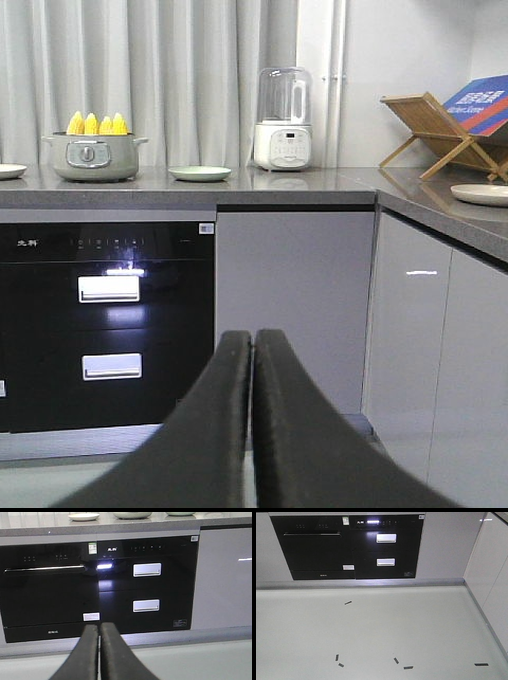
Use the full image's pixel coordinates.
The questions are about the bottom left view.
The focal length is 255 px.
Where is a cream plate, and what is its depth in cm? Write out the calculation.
Location: (84, 515)
Endpoints: (68, 517), (98, 517)
Size in the image = 98 - 68 = 30 px
Physical size ≈ 18.2 cm
Depth = focal length × physical size / size in the image = 255 × 18.2 / 30 = 154.7 cm
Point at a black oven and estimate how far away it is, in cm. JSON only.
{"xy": [43, 588], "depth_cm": 149.8}
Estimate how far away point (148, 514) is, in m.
1.54
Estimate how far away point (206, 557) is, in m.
1.52
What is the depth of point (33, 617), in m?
1.56
